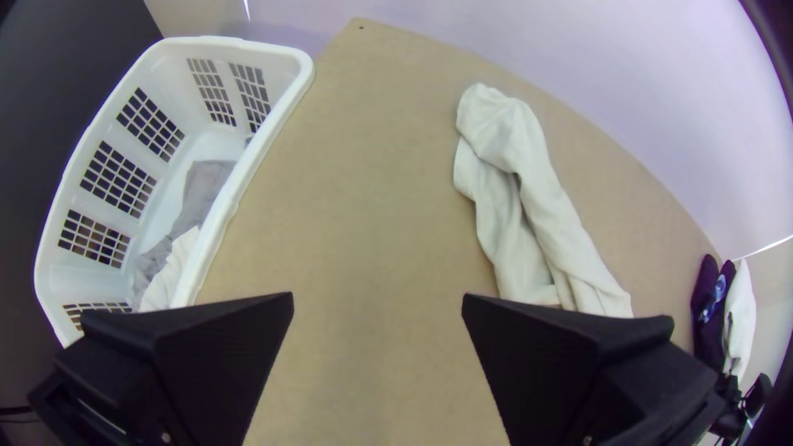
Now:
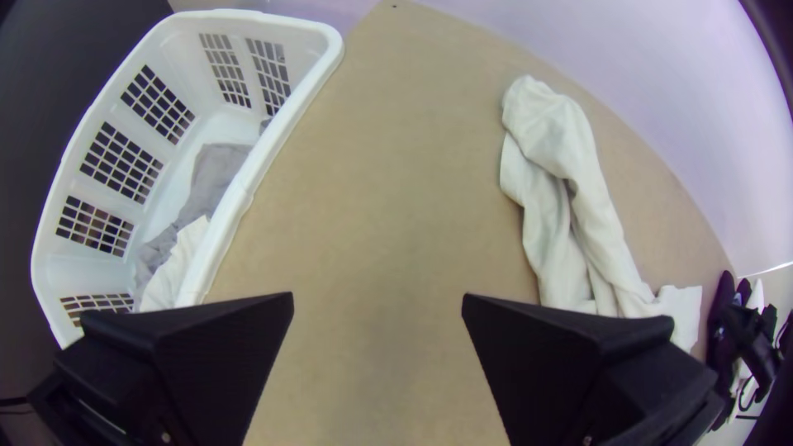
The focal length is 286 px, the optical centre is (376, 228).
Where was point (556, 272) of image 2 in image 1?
[509, 259]
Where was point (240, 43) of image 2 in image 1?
[224, 67]
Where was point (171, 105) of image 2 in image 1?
[162, 125]
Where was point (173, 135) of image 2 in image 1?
[165, 152]
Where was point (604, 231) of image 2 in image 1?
[551, 220]
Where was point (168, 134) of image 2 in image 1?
[160, 152]
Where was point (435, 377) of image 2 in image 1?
[402, 356]
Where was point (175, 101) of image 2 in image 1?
[166, 121]
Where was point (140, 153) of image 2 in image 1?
[135, 170]
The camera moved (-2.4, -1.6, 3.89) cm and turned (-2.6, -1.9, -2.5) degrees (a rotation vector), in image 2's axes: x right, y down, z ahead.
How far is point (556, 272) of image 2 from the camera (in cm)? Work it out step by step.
In image 1: (509, 259)
Lens distortion: too large to triangulate
Depth ~ 22.4 cm
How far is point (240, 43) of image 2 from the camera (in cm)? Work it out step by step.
In image 1: (224, 67)
Lens distortion: too large to triangulate
Depth ~ 34.1 cm
